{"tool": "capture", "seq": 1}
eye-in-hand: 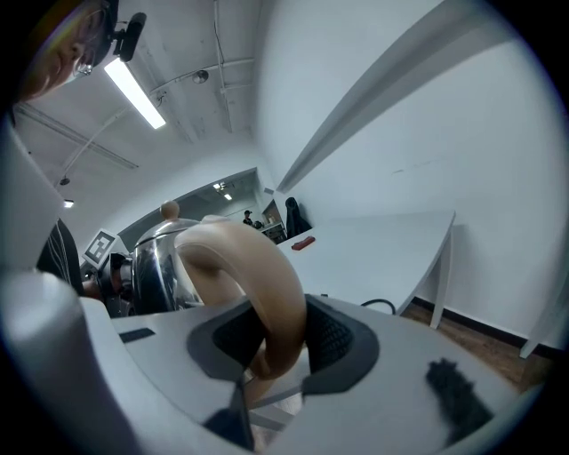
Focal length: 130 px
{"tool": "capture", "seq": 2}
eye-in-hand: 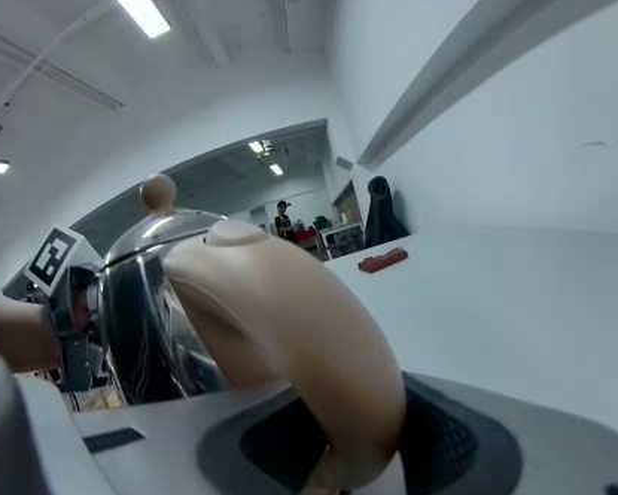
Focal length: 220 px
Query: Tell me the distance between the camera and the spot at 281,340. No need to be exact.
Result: 8 cm.
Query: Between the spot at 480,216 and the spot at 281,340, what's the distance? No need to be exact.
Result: 117 cm.
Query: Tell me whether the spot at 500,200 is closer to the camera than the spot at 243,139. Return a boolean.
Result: True
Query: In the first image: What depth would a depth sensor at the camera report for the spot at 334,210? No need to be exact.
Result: 141 cm.
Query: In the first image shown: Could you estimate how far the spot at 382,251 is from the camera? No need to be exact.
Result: 39 cm.
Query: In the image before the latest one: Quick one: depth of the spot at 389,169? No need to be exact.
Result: 66 cm.
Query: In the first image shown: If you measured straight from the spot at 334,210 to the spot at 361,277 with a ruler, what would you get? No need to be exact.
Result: 118 cm.
